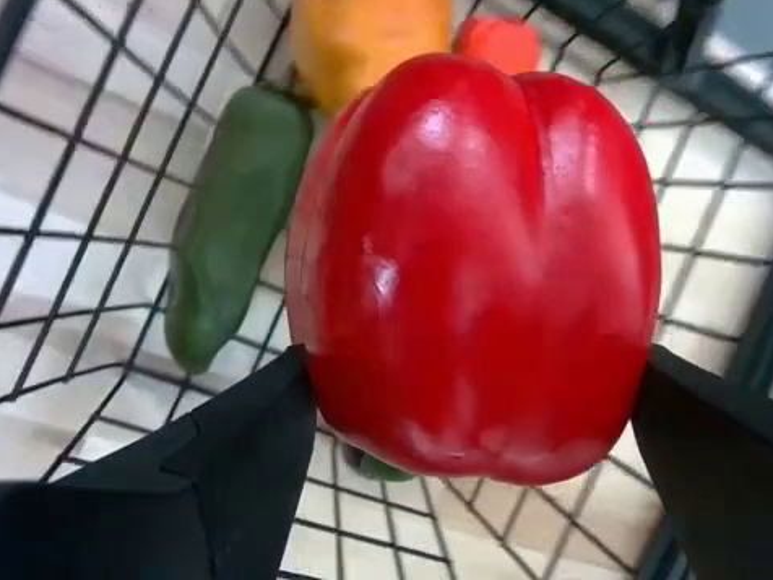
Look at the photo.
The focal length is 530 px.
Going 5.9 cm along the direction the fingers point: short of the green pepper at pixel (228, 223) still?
Yep.

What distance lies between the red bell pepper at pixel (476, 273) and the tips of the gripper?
3.2 cm.

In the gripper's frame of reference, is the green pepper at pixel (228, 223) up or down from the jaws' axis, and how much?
Up by 0.4 cm.

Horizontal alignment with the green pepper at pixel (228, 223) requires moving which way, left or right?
Left.

